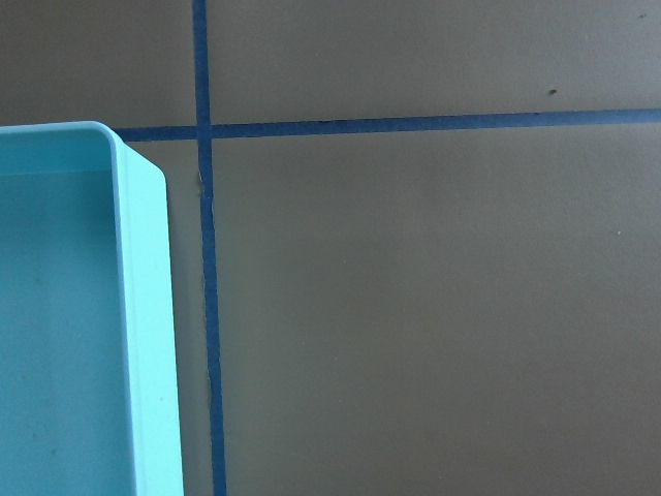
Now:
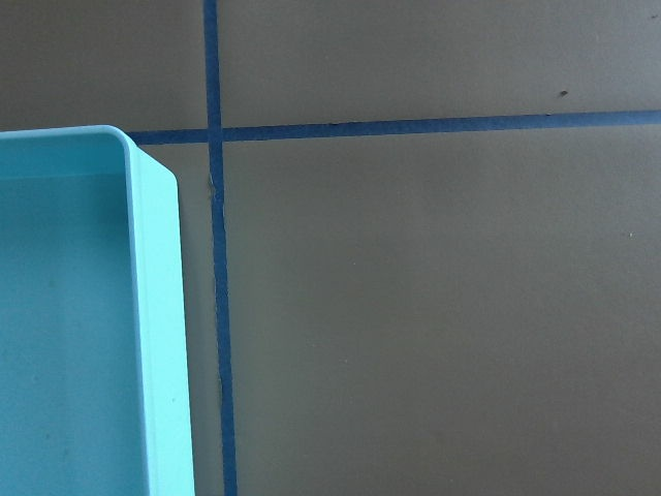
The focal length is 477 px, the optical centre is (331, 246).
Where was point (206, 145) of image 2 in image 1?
[194, 142]
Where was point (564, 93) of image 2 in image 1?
[553, 92]
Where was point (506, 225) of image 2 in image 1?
[495, 223]
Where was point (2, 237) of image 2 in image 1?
out of view
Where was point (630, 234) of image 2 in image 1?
[618, 232]
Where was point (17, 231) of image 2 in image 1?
[2, 229]
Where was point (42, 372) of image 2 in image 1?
[29, 371]
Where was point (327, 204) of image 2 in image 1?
[317, 201]
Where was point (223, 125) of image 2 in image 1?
[212, 122]
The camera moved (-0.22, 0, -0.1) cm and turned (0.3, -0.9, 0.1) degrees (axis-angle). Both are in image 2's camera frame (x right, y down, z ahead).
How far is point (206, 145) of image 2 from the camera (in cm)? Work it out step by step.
In image 1: (194, 142)
Lens distortion: small
Without the rotation = (194, 142) rotated by (-0.3, 0.9, -0.1) degrees = (202, 145)
Shift in x = 202 - 206 = -4 px, too small to triangulate
Depth by eye: about 36.2 cm
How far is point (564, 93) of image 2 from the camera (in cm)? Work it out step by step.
In image 1: (553, 92)
Lens distortion: small
Without the rotation = (553, 92) rotated by (-0.3, 0.9, -0.1) degrees = (562, 93)
Shift in x = 562 - 564 = -2 px, too small to triangulate
Depth by eye: about 36.1 cm
